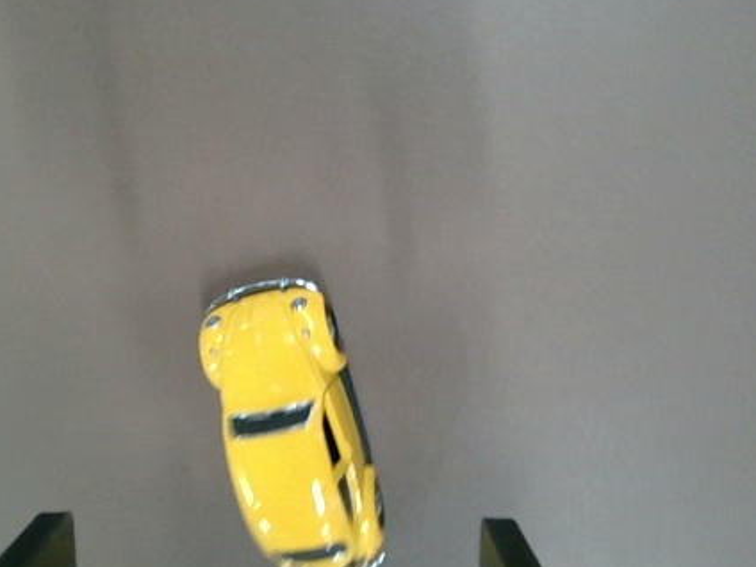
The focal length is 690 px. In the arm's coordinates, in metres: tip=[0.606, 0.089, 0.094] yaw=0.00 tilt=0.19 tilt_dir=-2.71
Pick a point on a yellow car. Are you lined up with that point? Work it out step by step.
Yellow car: pixel (302, 473)
Going straight down, the gripper lands at: (323, 436)
Gap right in the picture: about -0.007 m
Gap up in the picture: about -0.013 m
Picture right, in the arm's axes = (cos(yaw), sin(yaw)) = (cos(0.00), sin(0.00)) = (1.000, 0.000)
Picture up, in the arm's axes = (-sin(yaw), cos(yaw)) = (0.000, 1.000)
Move = gap right * picture right + gap up * picture up = -0.007 * (1.000, 0.000) + (-0.013) * (0.000, 1.000) = (-0.007, -0.013) m
New position = tip + move = (0.606, 0.089) + (-0.007, -0.013) = (0.599, 0.076) m
Distance to move = sqrt((-0.007)^2 + (-0.013)^2) = 0.015 m
Lined up (within 0.02 m)? 0.015 < 0.02, so yes
